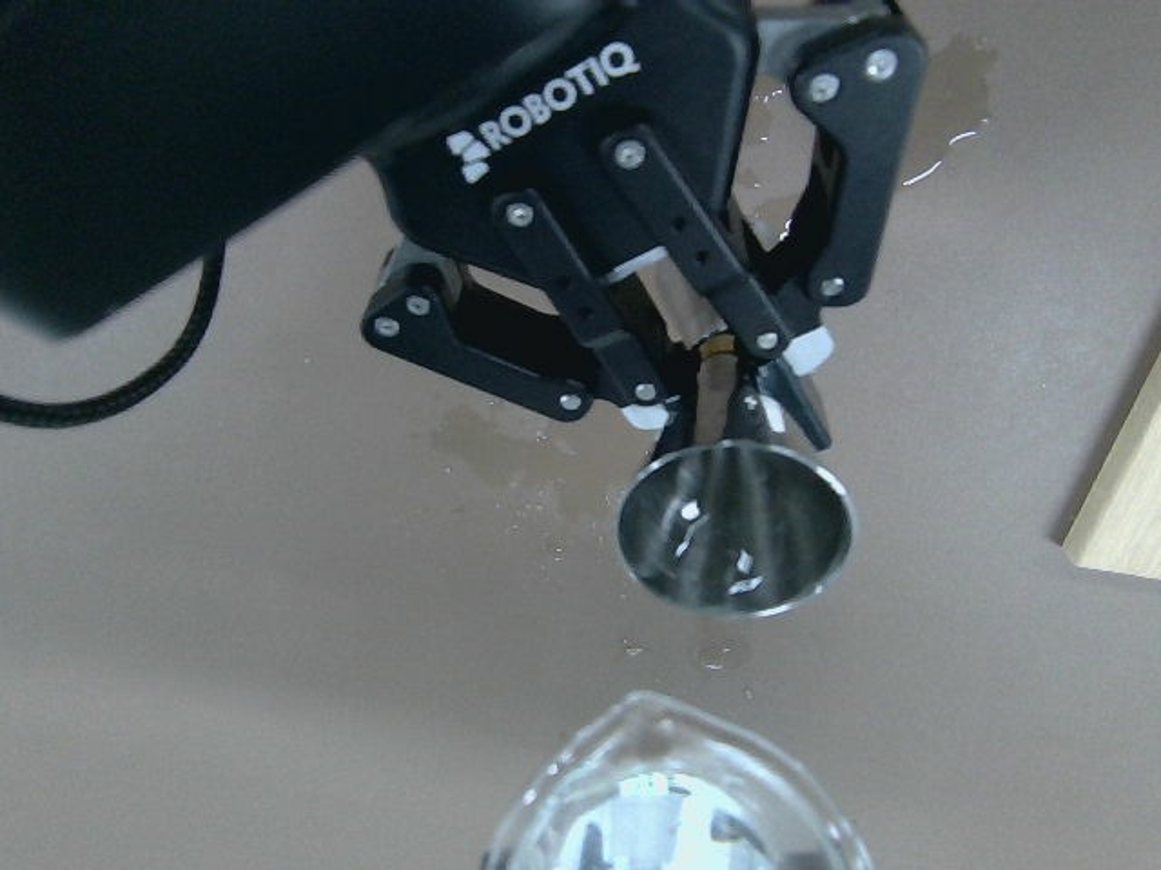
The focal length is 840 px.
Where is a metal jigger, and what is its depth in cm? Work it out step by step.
Location: (735, 526)
Edges: (617, 527), (853, 527)
Size in pixels = 853 - 617 = 236 px
Physical size ≈ 4.7 cm
Depth = focal length · physical size / size in pixels = 840 · 4.7 / 236 = 16.7 cm
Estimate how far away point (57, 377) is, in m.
0.41
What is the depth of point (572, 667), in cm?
48.2
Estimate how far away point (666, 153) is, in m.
0.16
